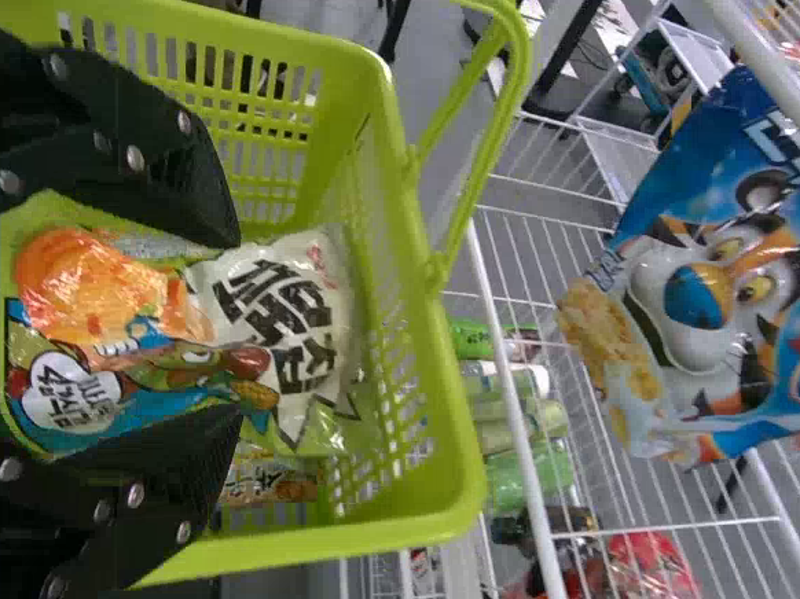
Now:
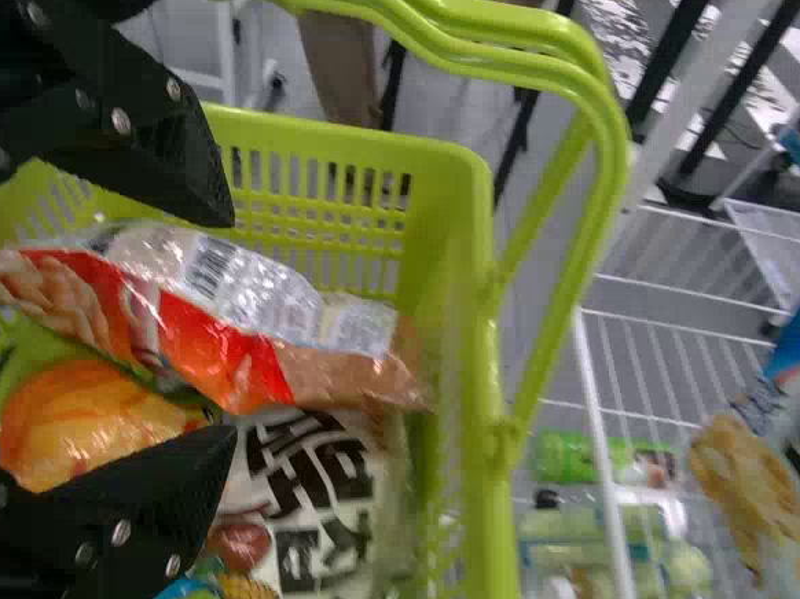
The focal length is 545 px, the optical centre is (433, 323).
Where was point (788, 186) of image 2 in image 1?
[628, 106]
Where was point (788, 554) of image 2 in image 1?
[623, 372]
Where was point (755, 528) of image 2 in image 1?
[602, 358]
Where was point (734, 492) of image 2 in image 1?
[588, 336]
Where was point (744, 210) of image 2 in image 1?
[592, 127]
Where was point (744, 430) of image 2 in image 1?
[595, 290]
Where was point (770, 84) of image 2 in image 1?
[615, 6]
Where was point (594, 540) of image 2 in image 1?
[481, 400]
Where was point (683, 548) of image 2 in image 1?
[547, 402]
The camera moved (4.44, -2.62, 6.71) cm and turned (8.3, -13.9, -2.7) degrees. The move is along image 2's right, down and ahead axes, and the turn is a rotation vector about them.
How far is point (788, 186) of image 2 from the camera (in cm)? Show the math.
In image 1: (628, 106)
Lens distortion: small
With the camera's turn undone = (628, 106) rotated by (-8.3, 13.9, 2.7) degrees = (790, 185)
Parallax in x = 790 - 788 = 2 px, too small to triangulate
Depth by eye ~ 216.7 cm
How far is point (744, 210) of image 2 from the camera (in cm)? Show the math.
In image 1: (592, 127)
Lens distortion: small
With the camera's turn undone = (592, 127) rotated by (-8.3, 13.9, 2.7) degrees = (747, 208)
Parallax in x = 747 - 744 = 3 px, too small to triangulate
Depth by eye ~ 189.4 cm
